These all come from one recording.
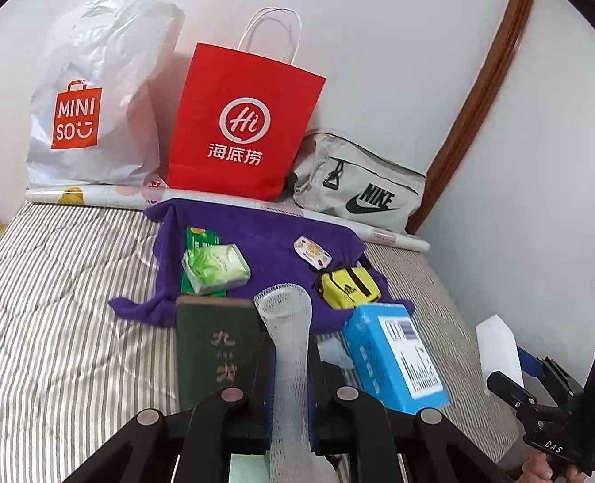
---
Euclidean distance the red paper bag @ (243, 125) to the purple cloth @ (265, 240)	20.3 cm.
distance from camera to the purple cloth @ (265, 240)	44.5 cm.
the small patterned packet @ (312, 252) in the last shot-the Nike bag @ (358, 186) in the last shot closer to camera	The small patterned packet.
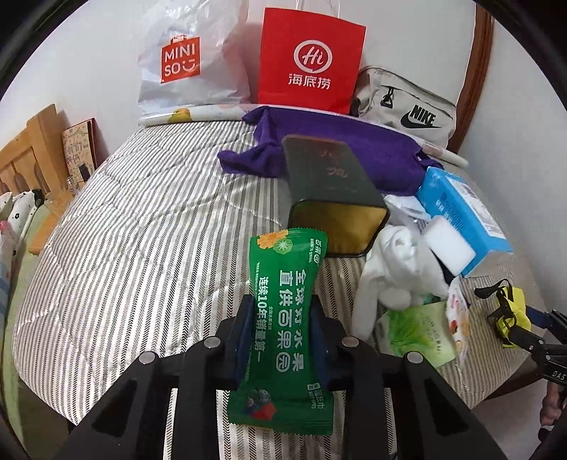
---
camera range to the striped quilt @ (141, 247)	17.6 cm.
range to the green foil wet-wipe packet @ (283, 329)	10.4 cm.
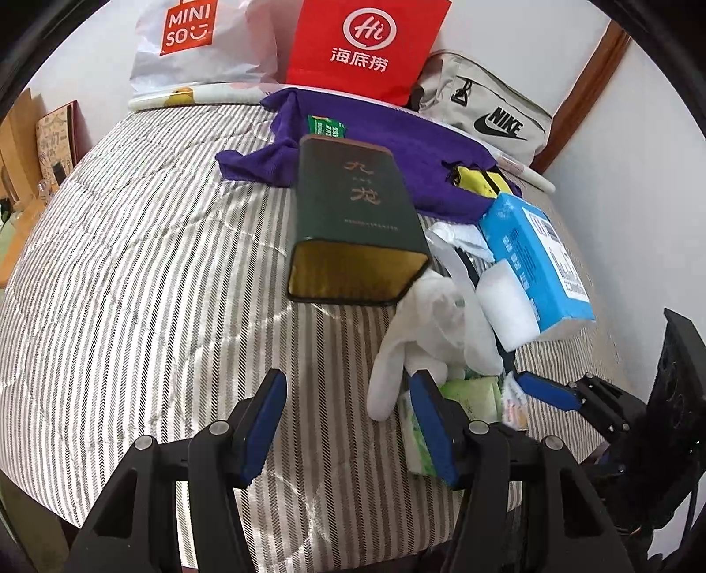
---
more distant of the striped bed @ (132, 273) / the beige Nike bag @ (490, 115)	The beige Nike bag.
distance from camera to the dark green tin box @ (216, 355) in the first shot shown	19.9 cm.
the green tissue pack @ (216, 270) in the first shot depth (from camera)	31.5 cm.
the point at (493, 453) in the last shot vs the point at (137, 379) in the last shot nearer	The point at (493, 453) in the last shot.
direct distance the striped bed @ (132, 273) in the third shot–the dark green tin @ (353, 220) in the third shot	16.3 cm.
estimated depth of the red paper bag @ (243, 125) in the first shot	43.0 cm.
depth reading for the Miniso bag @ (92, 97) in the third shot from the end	26.1 cm.
